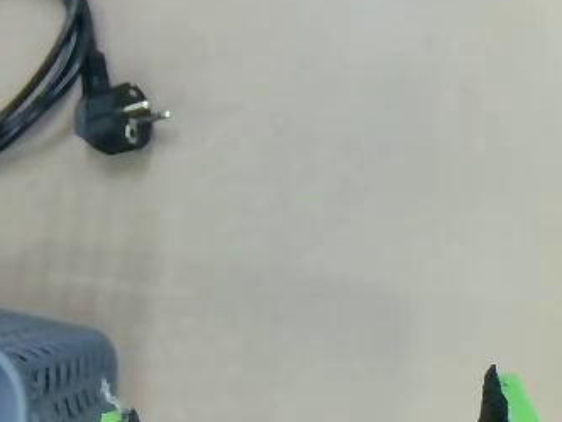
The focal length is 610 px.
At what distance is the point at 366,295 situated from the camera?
328 mm

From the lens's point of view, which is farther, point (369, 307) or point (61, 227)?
point (61, 227)

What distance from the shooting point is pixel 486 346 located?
1.047 ft

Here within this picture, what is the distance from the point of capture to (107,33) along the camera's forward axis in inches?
13.94

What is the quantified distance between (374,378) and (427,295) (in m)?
0.054

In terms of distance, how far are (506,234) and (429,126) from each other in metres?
0.074

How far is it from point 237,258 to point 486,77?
17.3 centimetres

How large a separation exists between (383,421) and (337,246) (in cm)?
10.0

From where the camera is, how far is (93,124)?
1.055 feet

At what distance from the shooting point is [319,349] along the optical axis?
1.078ft

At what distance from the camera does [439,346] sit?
12.67 inches

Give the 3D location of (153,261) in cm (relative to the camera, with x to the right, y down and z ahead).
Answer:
(-7.2, 2.8, 34.2)

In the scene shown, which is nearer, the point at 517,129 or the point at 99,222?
the point at 517,129

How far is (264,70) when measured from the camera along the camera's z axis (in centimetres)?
34.2

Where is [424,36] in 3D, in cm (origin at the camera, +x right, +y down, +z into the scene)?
(8.0, -10.0, 33.4)

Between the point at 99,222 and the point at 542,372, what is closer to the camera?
the point at 542,372

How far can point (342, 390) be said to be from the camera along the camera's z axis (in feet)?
1.068

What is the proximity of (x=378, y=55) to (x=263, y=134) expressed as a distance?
0.079 m

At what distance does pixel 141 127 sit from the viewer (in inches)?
12.85

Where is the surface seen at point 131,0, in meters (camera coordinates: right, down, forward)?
(-0.092, -0.128, 0.354)

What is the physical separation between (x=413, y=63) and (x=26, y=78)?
23.5 centimetres
